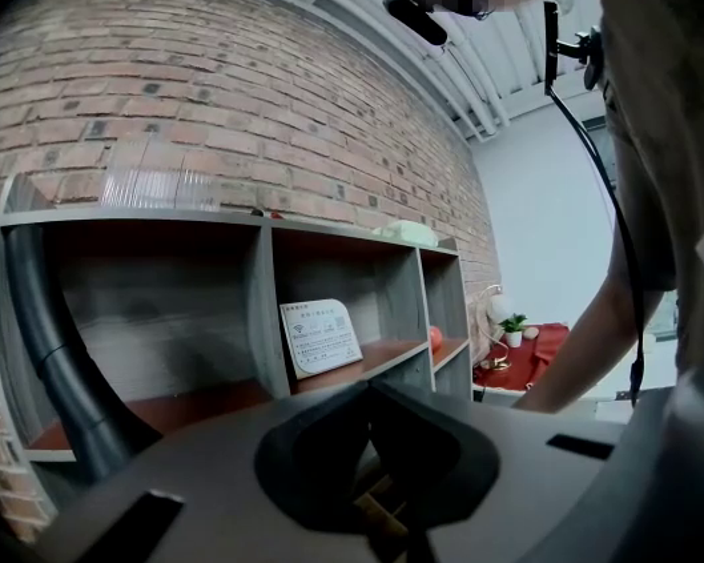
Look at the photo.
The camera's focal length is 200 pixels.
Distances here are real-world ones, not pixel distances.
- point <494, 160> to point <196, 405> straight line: 246.7 centimetres
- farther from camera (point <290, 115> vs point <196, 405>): point <290, 115>
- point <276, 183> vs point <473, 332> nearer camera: point <276, 183>
